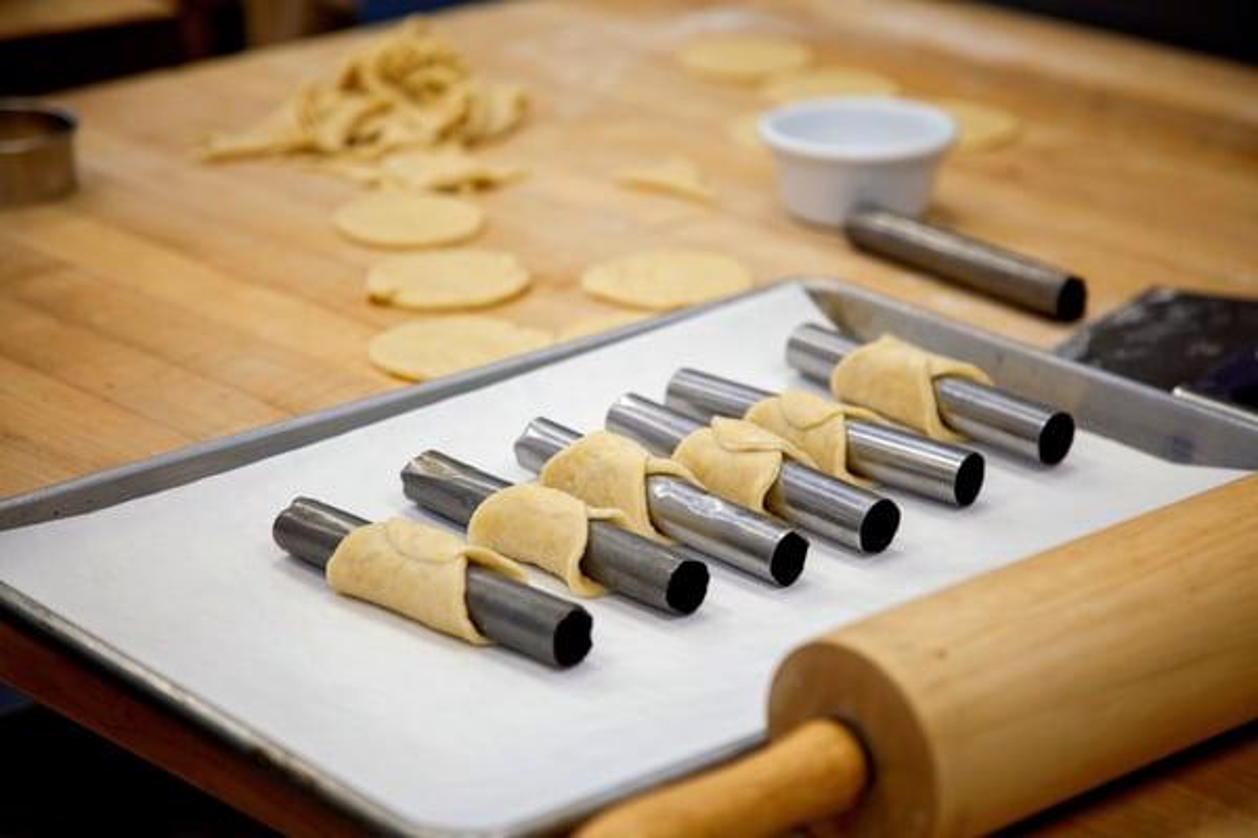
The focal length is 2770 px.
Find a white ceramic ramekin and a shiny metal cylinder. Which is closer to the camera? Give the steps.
White ceramic ramekin: at (856, 156), depth ~ 141.2 cm
Shiny metal cylinder: at (862, 440), depth ~ 109.4 cm
Compare the depths: 109.4 < 141.2
Closer to the camera: shiny metal cylinder
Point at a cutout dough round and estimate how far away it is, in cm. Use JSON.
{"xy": [449, 346], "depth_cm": 127.4}
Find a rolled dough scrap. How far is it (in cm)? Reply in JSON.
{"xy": [382, 105], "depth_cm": 158.6}
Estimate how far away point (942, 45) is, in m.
1.77
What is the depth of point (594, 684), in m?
0.97
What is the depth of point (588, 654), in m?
0.98
